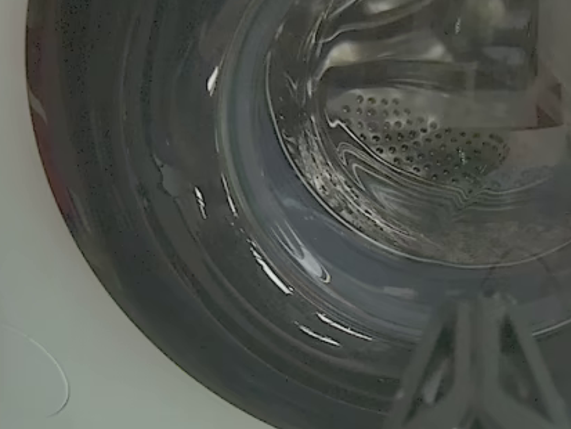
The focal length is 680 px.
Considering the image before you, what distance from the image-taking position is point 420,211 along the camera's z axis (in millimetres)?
517

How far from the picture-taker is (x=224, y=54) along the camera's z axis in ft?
1.52

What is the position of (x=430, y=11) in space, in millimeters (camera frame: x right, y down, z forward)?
(90, -131, 439)

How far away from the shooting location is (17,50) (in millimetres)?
493

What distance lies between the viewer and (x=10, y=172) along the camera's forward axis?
54.2 cm

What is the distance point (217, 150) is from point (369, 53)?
0.12m

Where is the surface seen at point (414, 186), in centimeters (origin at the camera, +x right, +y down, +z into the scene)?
(9.3, -2.2, 51.0)

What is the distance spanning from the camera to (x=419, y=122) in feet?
1.59

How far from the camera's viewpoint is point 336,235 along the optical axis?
0.54 metres

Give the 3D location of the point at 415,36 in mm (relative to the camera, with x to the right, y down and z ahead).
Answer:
(83, -118, 454)

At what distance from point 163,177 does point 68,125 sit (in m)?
0.06

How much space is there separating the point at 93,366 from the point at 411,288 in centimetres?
27.1

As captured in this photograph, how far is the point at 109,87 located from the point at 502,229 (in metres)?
0.27

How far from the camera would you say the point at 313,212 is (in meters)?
0.53

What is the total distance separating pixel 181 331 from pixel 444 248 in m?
0.20

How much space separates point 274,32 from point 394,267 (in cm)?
20.1

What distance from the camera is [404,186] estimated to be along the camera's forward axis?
1.681ft

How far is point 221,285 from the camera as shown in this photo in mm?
497
